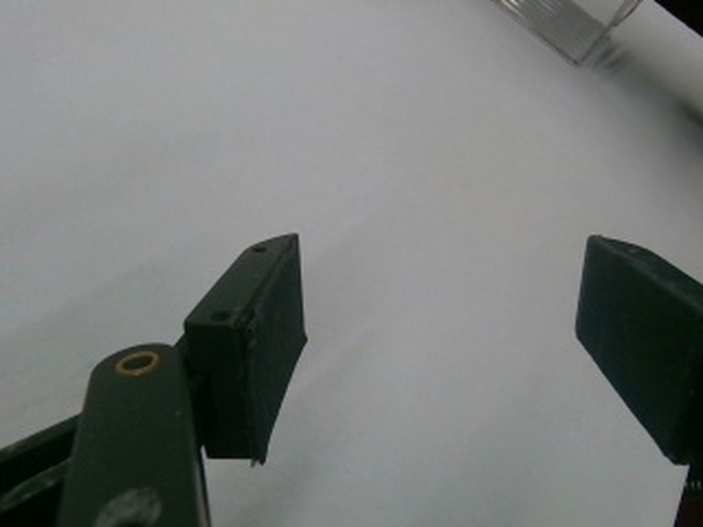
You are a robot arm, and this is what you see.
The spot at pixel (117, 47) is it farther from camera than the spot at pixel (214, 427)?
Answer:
Yes
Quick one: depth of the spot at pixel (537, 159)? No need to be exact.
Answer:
Close to 26 cm.
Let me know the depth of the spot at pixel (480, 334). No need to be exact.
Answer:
Around 19 cm.
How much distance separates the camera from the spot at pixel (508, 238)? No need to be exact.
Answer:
About 22 cm from the camera.
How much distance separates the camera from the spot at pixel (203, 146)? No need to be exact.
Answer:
It's about 20 cm away.
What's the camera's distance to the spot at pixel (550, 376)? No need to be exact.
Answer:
Somewhere near 19 cm.
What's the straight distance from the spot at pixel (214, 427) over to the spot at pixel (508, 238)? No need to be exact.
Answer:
About 18 cm, straight-line.
